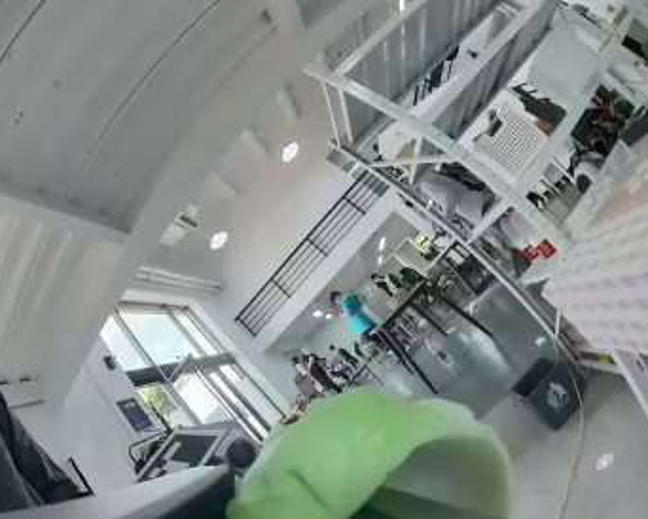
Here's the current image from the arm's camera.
farther from lens, pixel (362,175) or pixel (423,163): pixel (362,175)
direct distance pixel (527,252)–pixel (74,137) (metres): 2.48
pixel (74,137) range from camera (metres): 1.28
range pixel (245,269) to pixel (55,349) (metres): 4.79
pixel (245,269) vs pixel (527,252) depth delta (metres): 5.16
depth at pixel (55,349) (metres): 1.74
pixel (230,99) z distance from camera (metres): 1.89
